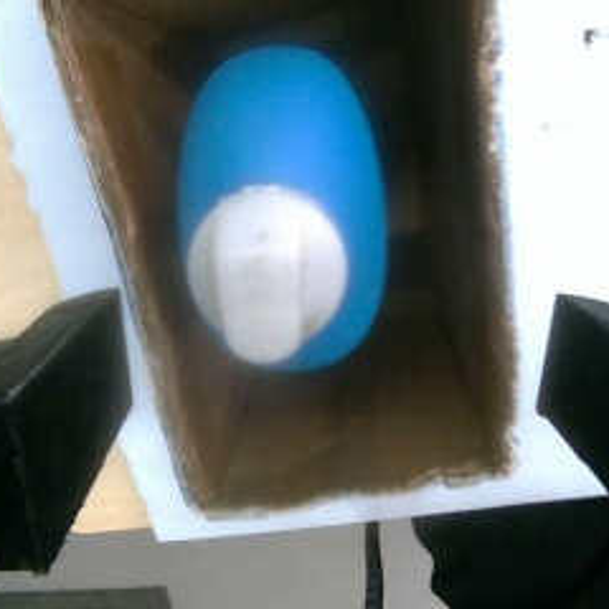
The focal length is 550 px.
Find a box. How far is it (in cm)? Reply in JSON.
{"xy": [384, 425], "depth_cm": 18.9}
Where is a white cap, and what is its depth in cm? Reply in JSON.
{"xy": [265, 265], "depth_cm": 10.0}
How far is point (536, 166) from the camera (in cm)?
27.8
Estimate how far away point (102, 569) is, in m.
1.268
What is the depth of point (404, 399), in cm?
20.1
